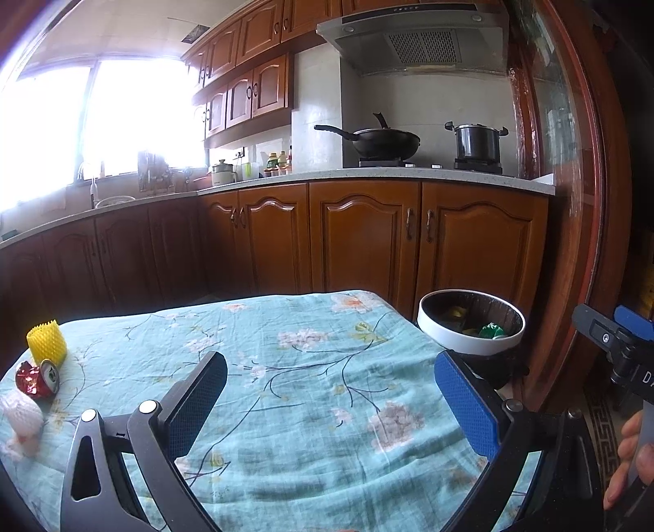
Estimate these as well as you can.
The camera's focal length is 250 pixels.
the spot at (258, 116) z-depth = 1287 mm
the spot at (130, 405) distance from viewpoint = 205 mm
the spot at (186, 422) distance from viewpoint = 69 mm
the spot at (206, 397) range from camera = 86 mm
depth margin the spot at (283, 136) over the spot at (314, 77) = 490 mm
